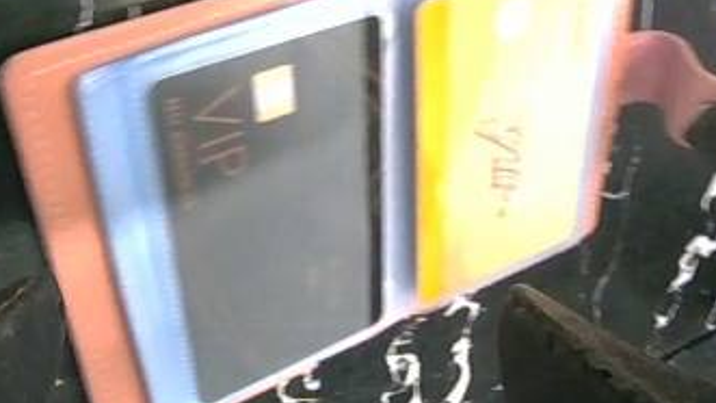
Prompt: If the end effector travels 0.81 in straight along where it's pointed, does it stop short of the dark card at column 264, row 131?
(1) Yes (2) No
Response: 1

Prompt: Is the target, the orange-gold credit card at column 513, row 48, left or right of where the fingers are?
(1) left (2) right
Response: 2

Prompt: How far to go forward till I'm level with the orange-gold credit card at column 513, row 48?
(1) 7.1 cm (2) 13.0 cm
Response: 1

